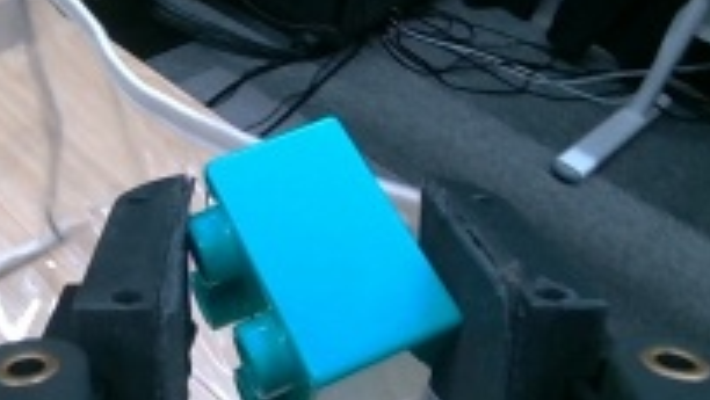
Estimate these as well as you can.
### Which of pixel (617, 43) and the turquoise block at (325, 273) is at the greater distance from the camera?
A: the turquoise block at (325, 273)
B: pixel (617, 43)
B

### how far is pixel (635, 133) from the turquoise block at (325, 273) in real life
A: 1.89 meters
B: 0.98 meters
A

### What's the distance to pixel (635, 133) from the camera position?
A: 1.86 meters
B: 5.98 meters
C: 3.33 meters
A

